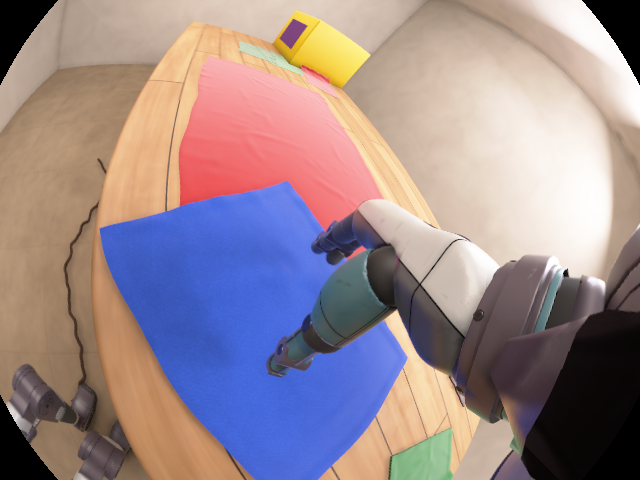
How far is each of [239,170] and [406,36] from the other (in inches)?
126.18

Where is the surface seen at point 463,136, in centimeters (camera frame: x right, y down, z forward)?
(139.8, -100.9, 158.8)

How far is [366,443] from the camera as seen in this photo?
0.200 meters

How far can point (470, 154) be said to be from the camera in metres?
1.569

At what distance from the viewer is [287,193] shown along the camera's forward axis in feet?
1.141

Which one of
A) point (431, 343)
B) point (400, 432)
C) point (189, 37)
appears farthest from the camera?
point (189, 37)

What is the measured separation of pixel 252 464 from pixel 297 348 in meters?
0.165

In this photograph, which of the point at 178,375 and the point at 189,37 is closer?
the point at 178,375

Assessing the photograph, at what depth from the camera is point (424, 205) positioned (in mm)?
788

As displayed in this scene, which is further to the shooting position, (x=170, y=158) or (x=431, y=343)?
(x=170, y=158)

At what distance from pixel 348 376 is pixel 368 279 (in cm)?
22.2

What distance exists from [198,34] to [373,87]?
7.922ft

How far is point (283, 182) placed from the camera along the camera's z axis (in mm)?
352

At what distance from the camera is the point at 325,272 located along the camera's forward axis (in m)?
0.311

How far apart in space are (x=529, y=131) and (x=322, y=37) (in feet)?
6.153

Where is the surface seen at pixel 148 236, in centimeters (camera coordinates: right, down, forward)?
(-19.2, -0.4, 18.6)

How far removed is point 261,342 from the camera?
0.210 meters

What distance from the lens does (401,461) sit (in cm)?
19.6

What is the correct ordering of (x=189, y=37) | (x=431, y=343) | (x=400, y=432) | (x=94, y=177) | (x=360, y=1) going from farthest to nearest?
1. (x=360, y=1)
2. (x=94, y=177)
3. (x=189, y=37)
4. (x=400, y=432)
5. (x=431, y=343)

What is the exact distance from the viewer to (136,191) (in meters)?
0.197

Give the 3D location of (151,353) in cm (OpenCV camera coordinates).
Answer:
(-16.1, 10.8, 13.9)

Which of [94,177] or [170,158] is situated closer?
[170,158]

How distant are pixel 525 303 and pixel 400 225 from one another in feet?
0.231
